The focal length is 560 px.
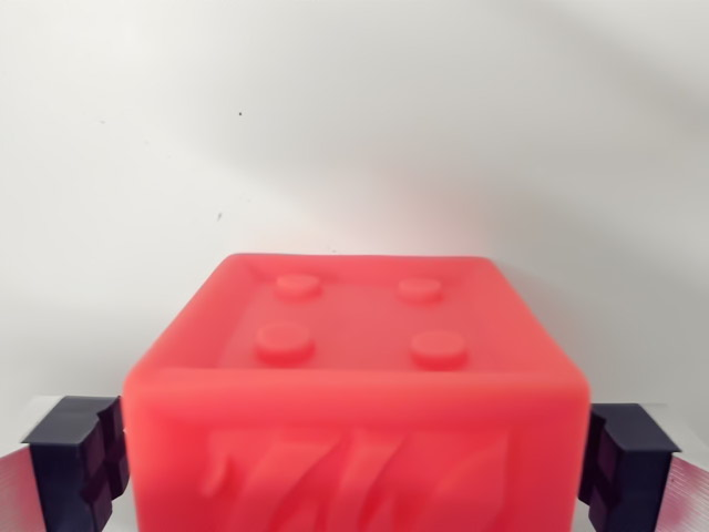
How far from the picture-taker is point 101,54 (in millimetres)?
104

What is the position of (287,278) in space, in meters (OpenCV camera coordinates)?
(-0.013, 0.002, 0.094)

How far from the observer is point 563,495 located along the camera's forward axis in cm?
7.3

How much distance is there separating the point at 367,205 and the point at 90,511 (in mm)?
70

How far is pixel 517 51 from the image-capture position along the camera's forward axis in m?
0.10

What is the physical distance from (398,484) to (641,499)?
45 millimetres

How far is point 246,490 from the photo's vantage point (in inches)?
2.72

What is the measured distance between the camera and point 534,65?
104 mm

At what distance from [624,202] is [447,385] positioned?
0.07 metres

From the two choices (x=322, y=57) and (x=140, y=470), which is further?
(x=322, y=57)

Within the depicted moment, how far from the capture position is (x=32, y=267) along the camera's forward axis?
11.5 cm

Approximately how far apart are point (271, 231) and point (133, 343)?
1.54 inches

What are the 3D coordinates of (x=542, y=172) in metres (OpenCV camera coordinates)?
(0.035, -0.019, 0.110)

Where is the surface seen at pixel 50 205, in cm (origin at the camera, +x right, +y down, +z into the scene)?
(-6.2, -1.2, 11.2)

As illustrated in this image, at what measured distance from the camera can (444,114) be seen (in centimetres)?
10.6

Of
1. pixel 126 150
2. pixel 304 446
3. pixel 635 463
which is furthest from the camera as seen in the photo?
pixel 126 150

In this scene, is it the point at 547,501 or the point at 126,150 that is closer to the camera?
the point at 547,501

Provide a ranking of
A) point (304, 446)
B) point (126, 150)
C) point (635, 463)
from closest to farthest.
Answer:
point (304, 446) → point (635, 463) → point (126, 150)

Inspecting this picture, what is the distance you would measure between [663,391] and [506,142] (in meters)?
0.07

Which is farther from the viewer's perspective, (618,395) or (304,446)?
(618,395)

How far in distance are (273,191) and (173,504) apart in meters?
0.06

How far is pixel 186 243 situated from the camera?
4.48 inches

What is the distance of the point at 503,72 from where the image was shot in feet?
0.34
